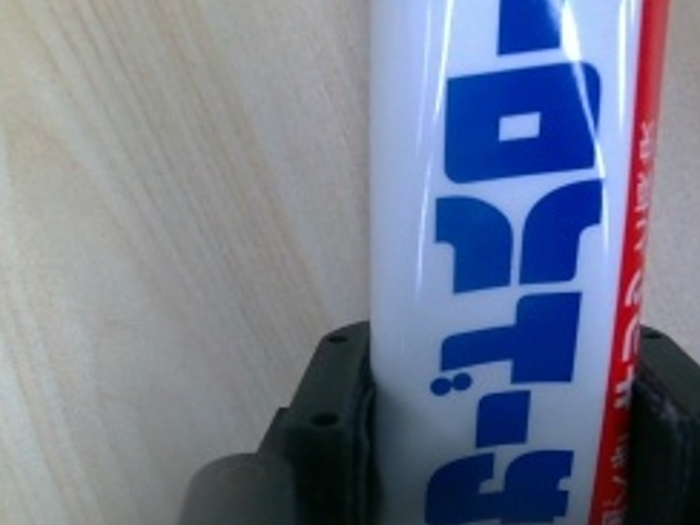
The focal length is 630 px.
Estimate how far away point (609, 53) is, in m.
0.064
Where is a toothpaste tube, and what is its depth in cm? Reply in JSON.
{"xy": [514, 84], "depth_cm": 6.5}
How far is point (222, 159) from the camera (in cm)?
10.7
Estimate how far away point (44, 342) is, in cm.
11.0
